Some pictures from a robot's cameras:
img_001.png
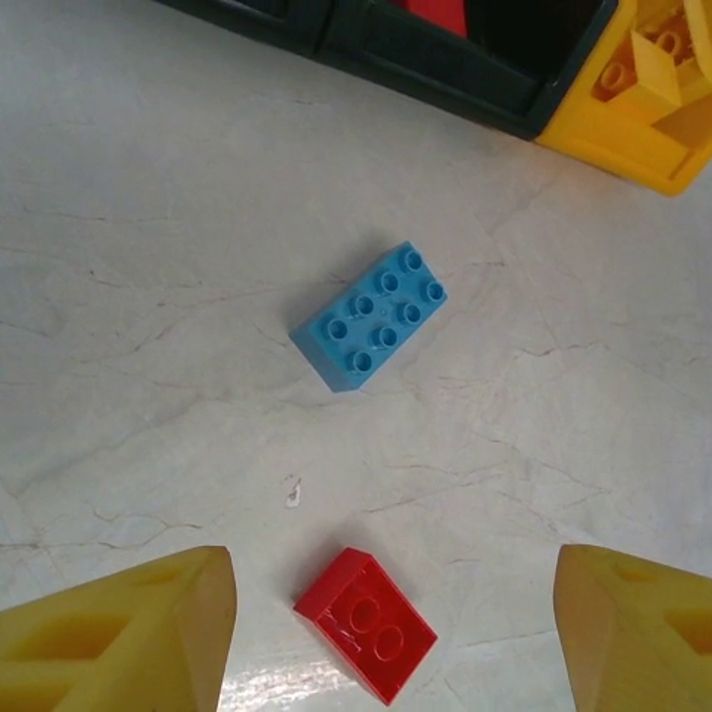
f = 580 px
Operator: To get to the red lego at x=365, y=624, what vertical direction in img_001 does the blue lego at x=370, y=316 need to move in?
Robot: down
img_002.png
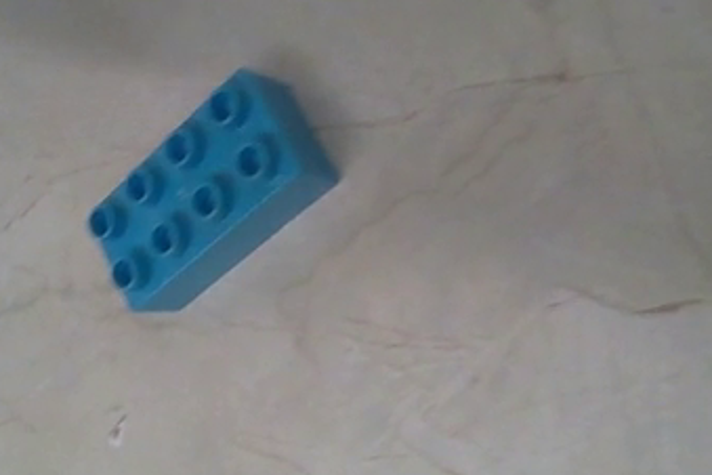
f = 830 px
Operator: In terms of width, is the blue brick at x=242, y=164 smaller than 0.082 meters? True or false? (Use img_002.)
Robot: true
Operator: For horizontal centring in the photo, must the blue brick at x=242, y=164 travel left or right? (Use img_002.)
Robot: right
